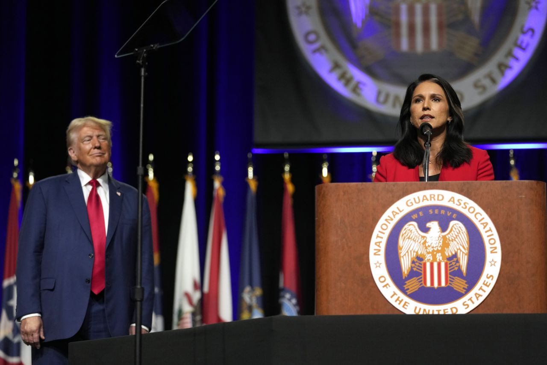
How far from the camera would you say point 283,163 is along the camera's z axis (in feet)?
36.3

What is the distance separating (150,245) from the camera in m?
6.46

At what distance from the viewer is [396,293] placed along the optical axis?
139 inches

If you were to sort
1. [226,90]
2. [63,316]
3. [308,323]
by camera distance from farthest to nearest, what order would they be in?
[226,90] > [63,316] > [308,323]

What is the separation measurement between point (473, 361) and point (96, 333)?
2.93 m

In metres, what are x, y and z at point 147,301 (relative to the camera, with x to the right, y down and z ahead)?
(-0.55, 0.51, 6.30)

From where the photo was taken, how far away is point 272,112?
394 inches

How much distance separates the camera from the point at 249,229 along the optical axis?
10461mm

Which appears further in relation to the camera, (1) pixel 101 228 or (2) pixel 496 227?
(1) pixel 101 228

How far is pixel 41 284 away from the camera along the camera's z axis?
5.98m

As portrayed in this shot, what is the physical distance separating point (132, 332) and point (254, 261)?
4387mm

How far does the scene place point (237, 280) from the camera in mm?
11133

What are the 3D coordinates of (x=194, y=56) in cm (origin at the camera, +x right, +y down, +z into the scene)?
(-64, -101, 1164)

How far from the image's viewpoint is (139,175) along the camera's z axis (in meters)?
4.35

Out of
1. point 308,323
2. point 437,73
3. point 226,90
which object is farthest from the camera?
point 226,90

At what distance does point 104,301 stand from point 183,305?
4.37m

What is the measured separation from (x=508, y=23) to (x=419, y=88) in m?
4.67

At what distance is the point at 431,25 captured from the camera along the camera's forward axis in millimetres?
9898

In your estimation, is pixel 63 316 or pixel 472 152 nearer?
pixel 472 152

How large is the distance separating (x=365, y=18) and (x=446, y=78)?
0.73 meters

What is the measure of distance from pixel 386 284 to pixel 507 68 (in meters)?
6.35

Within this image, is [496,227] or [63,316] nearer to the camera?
[496,227]

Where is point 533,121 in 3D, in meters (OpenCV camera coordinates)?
(1.73, -0.41, 9.65)
